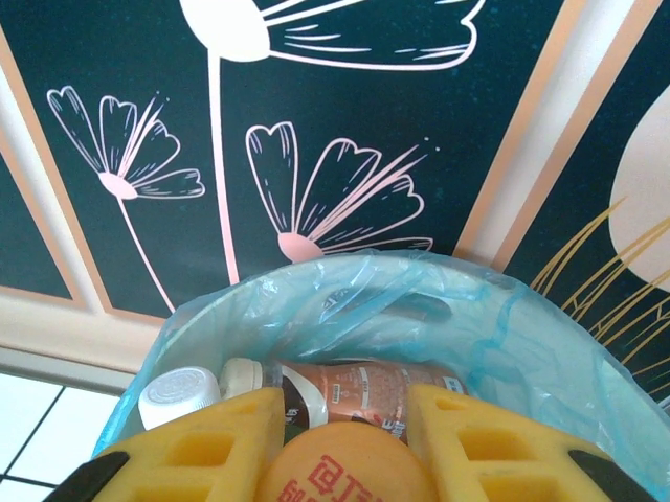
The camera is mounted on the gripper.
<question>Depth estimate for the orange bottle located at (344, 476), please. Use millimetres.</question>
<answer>Close to 66 millimetres.</answer>
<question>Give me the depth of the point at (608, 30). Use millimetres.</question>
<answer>Roughly 202 millimetres.</answer>
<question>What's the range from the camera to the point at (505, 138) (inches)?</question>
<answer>The point at (505, 138) sits about 9.7 inches away.</answer>
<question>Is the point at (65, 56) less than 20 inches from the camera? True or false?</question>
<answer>true</answer>
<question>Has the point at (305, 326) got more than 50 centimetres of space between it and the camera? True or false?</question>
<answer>false</answer>
